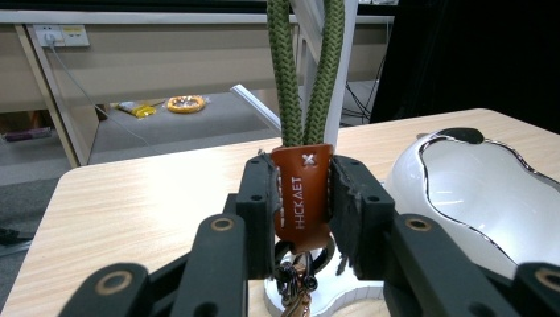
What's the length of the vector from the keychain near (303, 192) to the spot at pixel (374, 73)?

1.81 meters.

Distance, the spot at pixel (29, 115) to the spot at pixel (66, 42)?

0.79 meters.

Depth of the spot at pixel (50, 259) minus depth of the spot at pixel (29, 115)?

-1.37 meters.

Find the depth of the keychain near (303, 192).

0.10 meters.

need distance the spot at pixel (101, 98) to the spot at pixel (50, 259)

1.28 meters.

